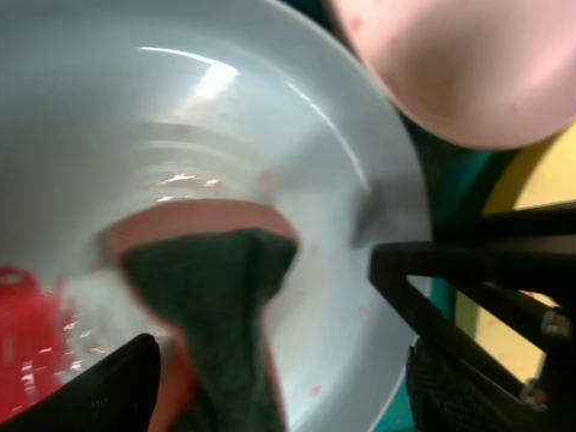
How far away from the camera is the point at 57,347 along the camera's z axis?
115mm

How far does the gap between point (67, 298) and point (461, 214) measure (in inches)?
6.32

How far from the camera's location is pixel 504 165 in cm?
18.4

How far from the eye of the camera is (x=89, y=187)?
0.359ft

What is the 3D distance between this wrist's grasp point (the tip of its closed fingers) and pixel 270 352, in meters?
0.05

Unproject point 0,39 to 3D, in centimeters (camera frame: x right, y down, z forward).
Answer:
(-6.8, -4.2, 9.1)

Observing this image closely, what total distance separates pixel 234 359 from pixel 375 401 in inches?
3.10

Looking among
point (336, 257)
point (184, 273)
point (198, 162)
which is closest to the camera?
point (184, 273)

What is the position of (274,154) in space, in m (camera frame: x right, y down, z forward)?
(-0.005, -0.021, 0.130)

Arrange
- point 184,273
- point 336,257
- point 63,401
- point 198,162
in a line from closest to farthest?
point 63,401
point 184,273
point 198,162
point 336,257

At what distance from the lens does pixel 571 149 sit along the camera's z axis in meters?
0.20

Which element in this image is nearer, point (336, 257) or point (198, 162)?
point (198, 162)

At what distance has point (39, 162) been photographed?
0.338ft

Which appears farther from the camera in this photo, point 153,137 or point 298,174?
point 298,174

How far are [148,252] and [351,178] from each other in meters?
0.08

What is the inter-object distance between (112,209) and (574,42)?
20.5 centimetres

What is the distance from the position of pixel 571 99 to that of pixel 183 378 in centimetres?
19.3

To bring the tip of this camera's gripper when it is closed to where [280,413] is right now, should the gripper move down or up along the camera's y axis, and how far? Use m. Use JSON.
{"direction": "down", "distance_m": 0.030}

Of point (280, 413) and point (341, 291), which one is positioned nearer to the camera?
point (280, 413)

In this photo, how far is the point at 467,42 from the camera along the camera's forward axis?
15.1 centimetres

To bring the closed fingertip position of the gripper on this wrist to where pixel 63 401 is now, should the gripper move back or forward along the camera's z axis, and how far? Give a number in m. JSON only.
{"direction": "back", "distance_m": 0.034}

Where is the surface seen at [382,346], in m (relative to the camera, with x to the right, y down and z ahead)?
(0.039, 0.053, 0.159)

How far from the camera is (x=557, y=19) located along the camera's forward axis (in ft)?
0.55

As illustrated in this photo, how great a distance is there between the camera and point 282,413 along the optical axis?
0.420 ft

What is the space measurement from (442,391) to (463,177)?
0.398 feet

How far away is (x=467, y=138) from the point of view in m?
0.15

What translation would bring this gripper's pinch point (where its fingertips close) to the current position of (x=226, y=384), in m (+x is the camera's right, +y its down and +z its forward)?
(-0.015, 0.013, 0.013)
